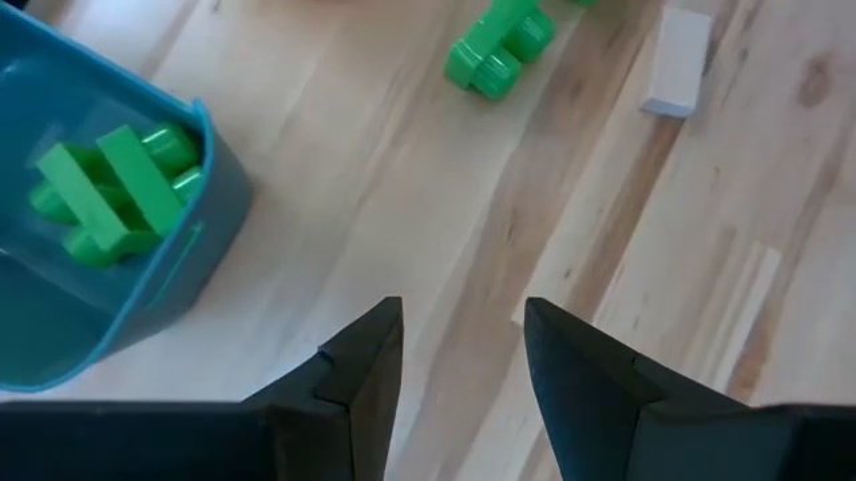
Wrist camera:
**Question:** If someone wants to set a spoon beside the bright green block near (x=143, y=181) on the same side as the gripper, which side, left or right, in the camera's view should they use?
**Answer:** right

**Question:** To bring the bright green block near (x=143, y=181) within the gripper's grasp, should the gripper travel toward the camera image's left side?
**Answer:** yes

**Question:** If this photo were printed on thin paper and viewed from the front, which side would the dark teal bin near (x=78, y=311) be on, right or left?
**Answer:** left

**Question:** If this photo were cropped to just its left half, would most of the dark teal bin near (x=78, y=311) survive the crop?
**Answer:** yes

